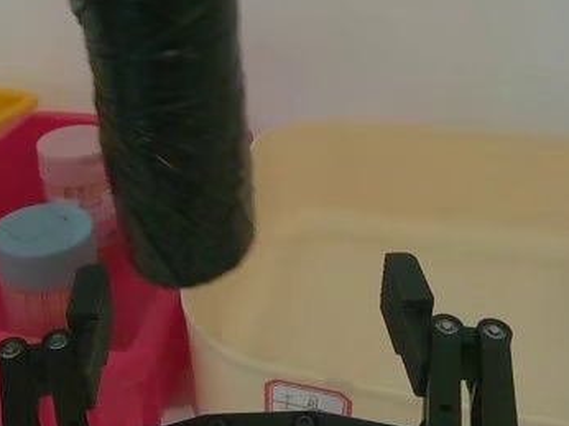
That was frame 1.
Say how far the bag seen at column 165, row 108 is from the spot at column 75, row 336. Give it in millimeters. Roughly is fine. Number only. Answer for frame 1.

62

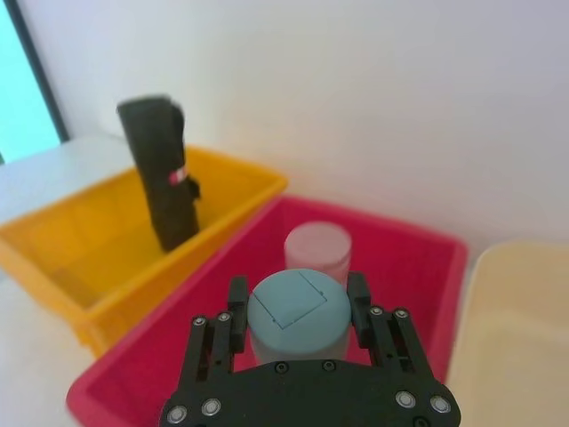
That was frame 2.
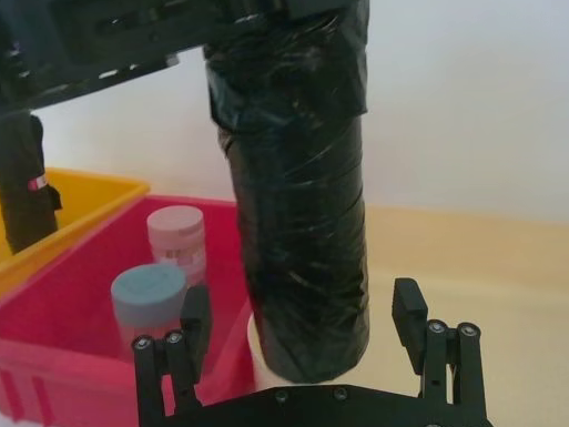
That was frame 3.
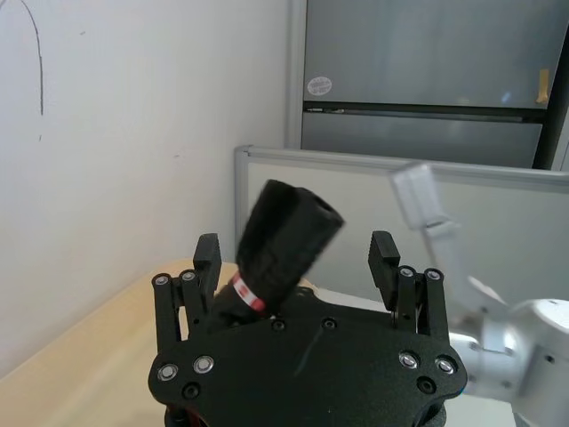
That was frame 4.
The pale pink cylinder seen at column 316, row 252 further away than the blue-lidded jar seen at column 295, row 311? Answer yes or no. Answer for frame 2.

Yes.

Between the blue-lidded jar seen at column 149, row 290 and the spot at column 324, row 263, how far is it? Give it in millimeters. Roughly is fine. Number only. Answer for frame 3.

185

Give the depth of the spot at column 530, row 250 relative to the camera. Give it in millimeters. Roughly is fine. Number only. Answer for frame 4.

699

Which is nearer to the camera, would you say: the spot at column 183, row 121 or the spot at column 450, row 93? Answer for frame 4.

spot at column 183, row 121

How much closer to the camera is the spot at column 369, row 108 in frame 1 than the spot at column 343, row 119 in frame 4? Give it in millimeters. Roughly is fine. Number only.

575

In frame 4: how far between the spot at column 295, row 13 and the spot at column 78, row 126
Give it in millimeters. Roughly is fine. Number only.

825

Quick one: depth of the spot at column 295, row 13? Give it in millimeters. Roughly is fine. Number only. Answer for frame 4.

1029

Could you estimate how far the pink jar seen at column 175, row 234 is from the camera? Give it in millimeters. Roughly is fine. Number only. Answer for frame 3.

372

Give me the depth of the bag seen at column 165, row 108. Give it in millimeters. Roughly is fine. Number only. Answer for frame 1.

168

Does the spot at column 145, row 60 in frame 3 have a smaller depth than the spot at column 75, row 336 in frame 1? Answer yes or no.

Yes.

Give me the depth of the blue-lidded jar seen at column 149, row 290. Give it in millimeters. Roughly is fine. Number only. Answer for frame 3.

289

